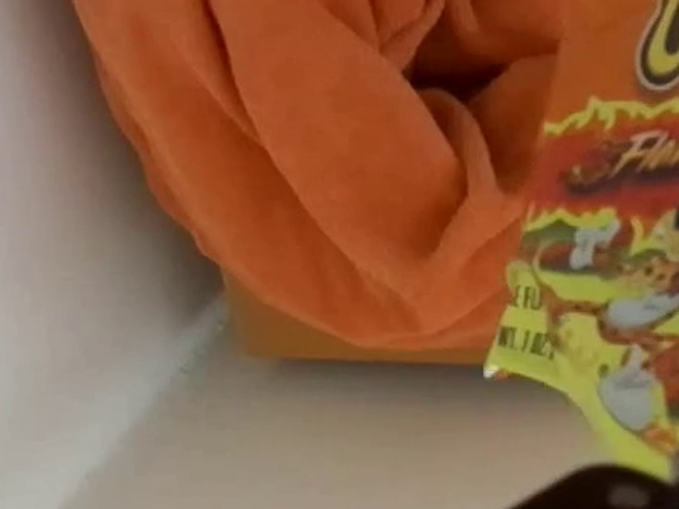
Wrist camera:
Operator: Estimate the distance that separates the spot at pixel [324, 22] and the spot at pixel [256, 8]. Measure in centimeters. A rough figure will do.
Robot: 3
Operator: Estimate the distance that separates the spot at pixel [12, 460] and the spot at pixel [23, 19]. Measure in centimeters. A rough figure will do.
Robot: 24
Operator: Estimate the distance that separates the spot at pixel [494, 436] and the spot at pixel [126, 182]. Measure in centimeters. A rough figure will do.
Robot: 28
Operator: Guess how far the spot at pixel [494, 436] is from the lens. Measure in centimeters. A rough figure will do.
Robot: 67
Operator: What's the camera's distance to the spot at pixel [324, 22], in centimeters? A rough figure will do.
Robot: 49
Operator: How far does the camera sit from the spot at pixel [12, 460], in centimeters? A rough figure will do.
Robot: 66
